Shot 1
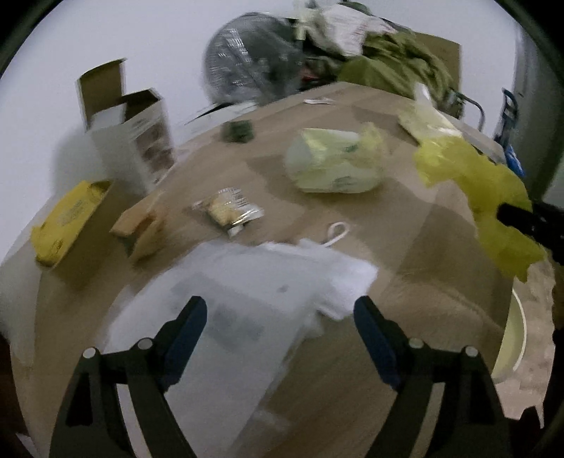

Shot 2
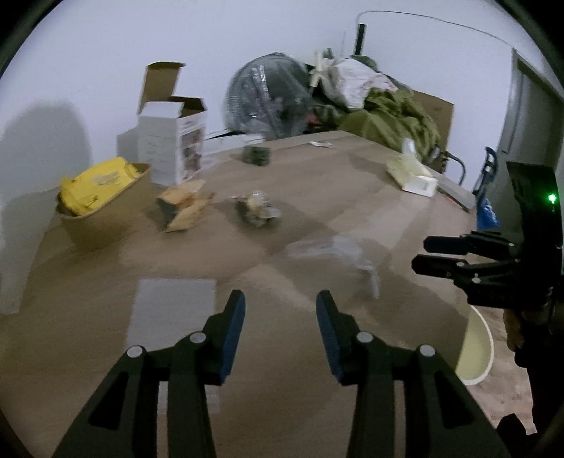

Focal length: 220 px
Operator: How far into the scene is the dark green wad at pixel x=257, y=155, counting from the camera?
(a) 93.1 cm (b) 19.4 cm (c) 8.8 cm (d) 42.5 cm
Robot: d
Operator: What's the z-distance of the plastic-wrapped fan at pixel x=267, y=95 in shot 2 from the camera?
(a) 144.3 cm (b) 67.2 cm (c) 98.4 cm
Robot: b
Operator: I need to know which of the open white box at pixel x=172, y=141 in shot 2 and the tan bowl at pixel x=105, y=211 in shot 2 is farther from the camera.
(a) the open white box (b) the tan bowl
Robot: a
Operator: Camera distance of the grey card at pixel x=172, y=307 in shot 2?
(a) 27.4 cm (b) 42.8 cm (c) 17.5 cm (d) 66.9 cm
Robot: c
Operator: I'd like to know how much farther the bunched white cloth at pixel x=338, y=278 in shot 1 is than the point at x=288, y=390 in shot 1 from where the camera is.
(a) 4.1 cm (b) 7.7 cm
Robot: a
